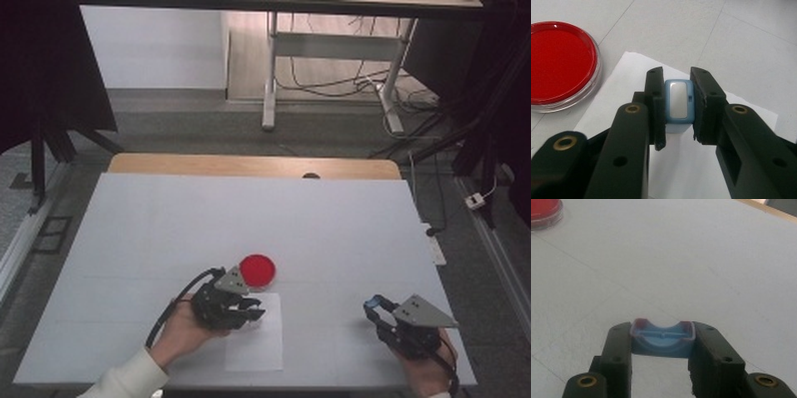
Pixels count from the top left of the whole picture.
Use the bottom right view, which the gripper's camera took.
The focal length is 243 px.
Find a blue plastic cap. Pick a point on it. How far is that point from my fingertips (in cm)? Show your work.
Where the fingertips would meet: pixel (658, 342), depth ≈ 11.2 cm
Blue plastic cap: pixel (662, 338), depth ≈ 8.6 cm
Ahead = object depth - fingertip depth = 8.6 - 11.2 = -2.6 cm
Right of the fingertips ≈ -0.1 cm
Down from the fingertips ≈ -0.3 cm
Distance = √(ahead² + right² + down²) = √((-2.6)² + (-0.1)² + (-0.3)²) = 2.6 cm
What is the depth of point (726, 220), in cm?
32.1
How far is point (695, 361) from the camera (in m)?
0.089
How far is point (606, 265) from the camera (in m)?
0.220
